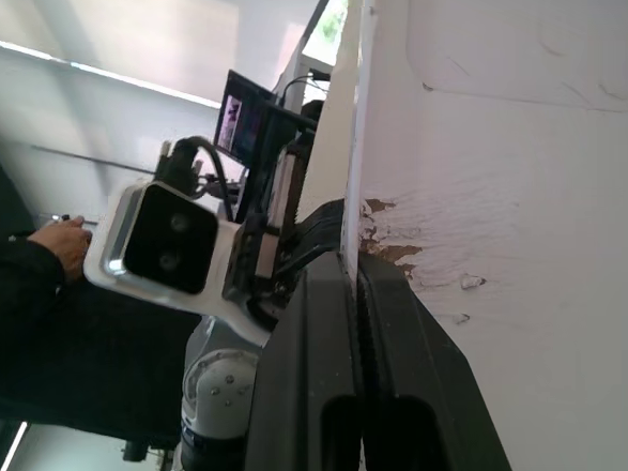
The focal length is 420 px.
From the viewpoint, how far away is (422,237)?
12.7 centimetres

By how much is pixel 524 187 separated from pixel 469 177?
2.0 cm

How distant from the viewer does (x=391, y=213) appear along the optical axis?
0.127 m

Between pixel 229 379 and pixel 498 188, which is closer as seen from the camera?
pixel 498 188

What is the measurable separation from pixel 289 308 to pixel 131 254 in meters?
0.111

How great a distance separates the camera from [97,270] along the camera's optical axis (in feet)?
0.551

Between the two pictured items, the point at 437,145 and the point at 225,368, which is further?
the point at 225,368

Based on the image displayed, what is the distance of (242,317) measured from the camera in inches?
7.51

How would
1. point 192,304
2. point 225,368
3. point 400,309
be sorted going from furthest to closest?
point 225,368
point 192,304
point 400,309

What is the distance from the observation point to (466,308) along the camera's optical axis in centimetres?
12.8

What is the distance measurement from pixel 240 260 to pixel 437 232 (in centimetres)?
8.3

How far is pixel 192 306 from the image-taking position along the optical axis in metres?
0.183

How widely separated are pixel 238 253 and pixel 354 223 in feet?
0.313

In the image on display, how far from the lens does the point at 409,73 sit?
0.144 meters

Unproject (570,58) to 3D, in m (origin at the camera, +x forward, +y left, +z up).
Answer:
(0.158, -0.097, 0.067)

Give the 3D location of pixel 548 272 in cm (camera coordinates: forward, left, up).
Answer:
(13.4, -7.4, -1.2)

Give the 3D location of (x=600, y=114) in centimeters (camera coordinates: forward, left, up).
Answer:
(15.5, -10.6, 4.5)

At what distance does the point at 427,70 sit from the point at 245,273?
103 millimetres

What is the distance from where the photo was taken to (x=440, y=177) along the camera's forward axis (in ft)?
0.435

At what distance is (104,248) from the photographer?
169 mm

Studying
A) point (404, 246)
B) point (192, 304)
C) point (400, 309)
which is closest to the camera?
point (400, 309)

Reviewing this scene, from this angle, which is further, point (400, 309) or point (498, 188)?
point (498, 188)
